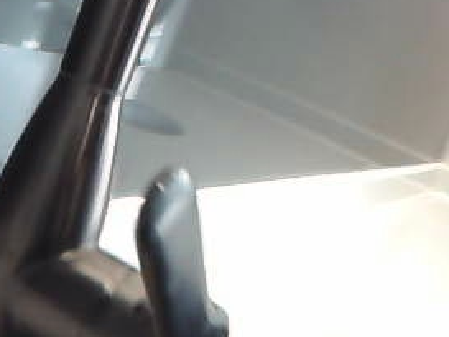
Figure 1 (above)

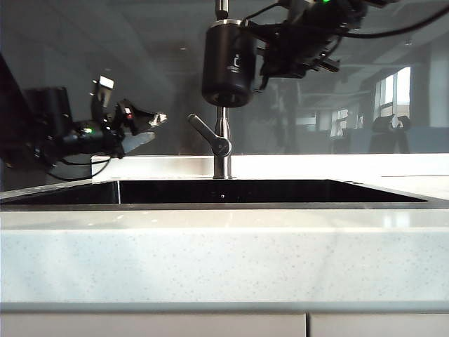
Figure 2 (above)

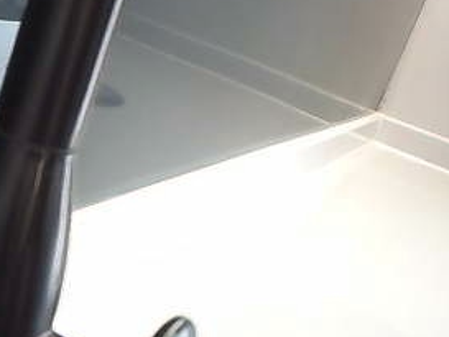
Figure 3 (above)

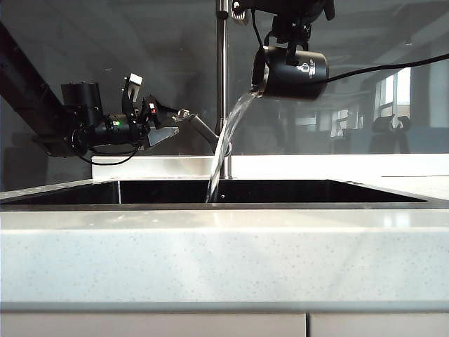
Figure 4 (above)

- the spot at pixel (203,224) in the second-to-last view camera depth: 610 mm
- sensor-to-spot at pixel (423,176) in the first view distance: 1251 mm
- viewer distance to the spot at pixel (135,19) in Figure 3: 435 mm
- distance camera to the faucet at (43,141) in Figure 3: 190 mm
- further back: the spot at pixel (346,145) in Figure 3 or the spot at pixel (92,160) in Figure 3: the spot at pixel (346,145) in Figure 3
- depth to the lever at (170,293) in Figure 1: 184 mm
